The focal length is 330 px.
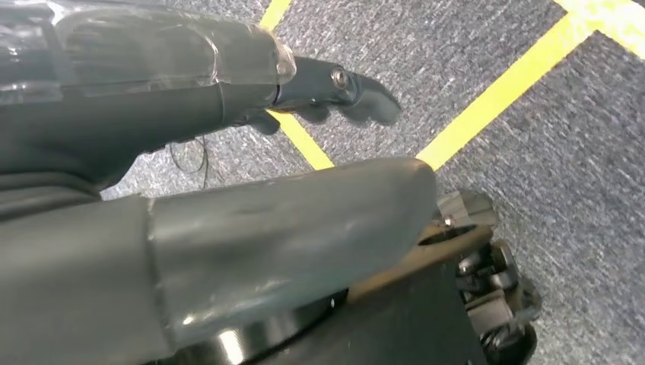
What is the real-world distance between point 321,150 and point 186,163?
0.44 metres

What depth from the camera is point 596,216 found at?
0.52 metres

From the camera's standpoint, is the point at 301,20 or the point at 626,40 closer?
the point at 626,40

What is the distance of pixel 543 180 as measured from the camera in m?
0.54

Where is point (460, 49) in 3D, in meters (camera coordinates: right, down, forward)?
(0.241, -0.238, 0.571)

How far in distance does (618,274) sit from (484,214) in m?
0.21

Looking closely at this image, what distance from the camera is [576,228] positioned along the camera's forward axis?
52.9 centimetres

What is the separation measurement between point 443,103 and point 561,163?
21.4 cm

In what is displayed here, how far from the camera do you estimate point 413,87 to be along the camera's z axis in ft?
2.03

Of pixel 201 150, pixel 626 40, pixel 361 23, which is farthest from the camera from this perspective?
pixel 201 150

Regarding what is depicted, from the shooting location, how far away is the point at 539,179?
1.784 feet

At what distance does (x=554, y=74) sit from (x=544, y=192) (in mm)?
189

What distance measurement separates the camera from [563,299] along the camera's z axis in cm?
55.1

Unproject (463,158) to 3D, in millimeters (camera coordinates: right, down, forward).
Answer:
(255, -48, 595)

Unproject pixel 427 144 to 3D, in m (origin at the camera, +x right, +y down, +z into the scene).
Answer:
(0.199, -0.078, 0.621)

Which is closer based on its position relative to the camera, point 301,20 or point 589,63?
point 589,63

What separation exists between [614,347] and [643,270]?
0.453 ft

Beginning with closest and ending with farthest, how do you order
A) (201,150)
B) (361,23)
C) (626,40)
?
(626,40), (361,23), (201,150)

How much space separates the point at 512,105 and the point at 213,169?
0.71 m

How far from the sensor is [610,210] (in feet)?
1.66

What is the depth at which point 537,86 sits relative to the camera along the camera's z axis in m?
0.53

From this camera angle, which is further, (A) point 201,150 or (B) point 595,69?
(A) point 201,150

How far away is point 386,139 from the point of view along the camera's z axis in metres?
0.66
